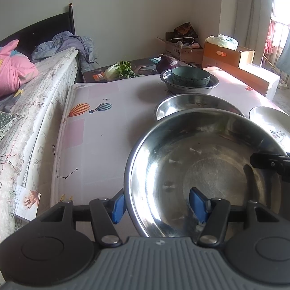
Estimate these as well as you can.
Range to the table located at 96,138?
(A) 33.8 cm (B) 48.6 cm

A

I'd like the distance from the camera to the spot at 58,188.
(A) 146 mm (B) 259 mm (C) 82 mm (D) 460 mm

B

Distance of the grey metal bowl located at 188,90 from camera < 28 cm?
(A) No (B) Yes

A

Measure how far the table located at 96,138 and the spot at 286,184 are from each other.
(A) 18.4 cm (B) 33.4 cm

B

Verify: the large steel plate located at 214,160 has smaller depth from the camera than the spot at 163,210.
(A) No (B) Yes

A

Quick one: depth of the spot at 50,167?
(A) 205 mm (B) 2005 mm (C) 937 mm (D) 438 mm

D

